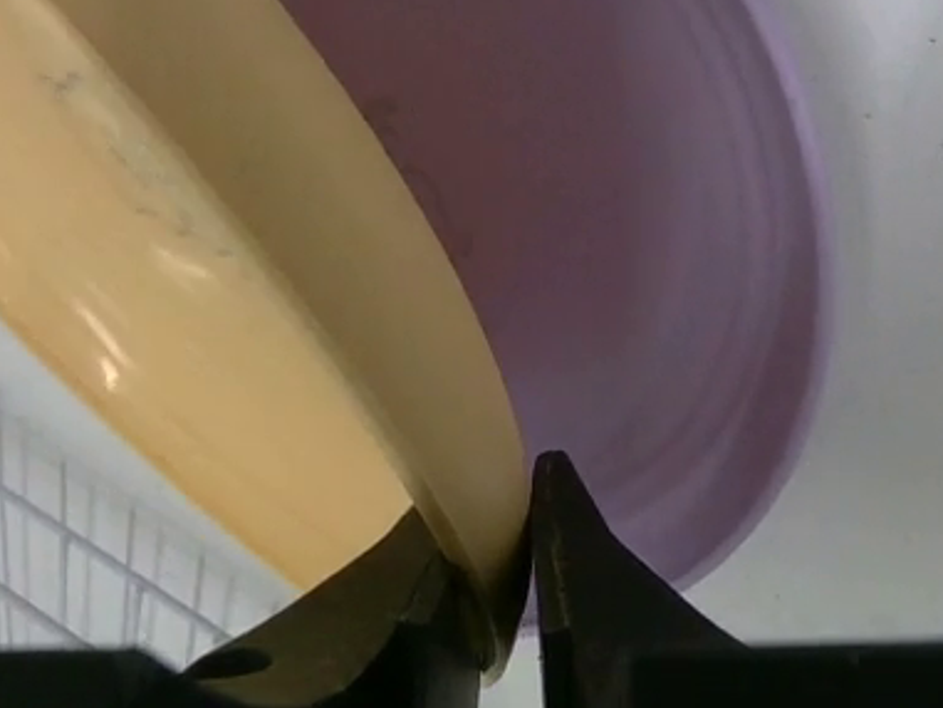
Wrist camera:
If the image were mistakenly rotated 180 degrees, which side of centre would the tan plate at (181,100) land on, right or left?
right
To slide the tan plate at (181,100) away from the centre of the photo, which side of it should you push on, right or left?
right
